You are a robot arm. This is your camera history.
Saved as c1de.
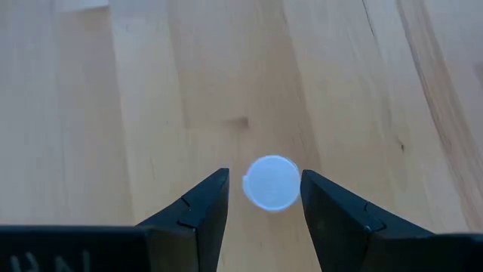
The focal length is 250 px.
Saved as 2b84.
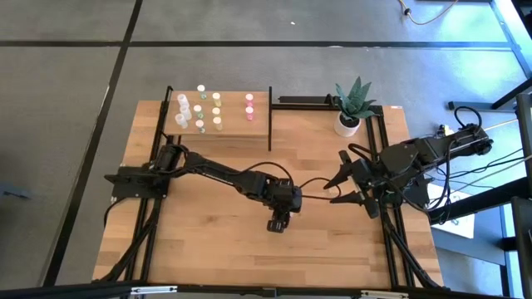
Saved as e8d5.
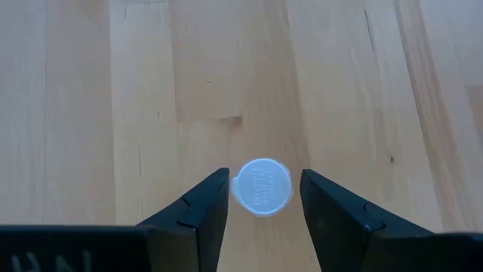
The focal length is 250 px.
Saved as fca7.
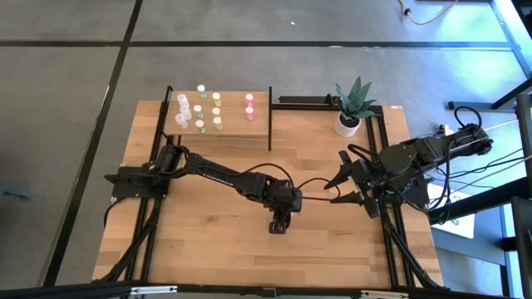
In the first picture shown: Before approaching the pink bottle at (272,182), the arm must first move four millimetres right and six millimetres down.
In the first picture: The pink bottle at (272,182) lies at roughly one hundred twenty millimetres from the camera.
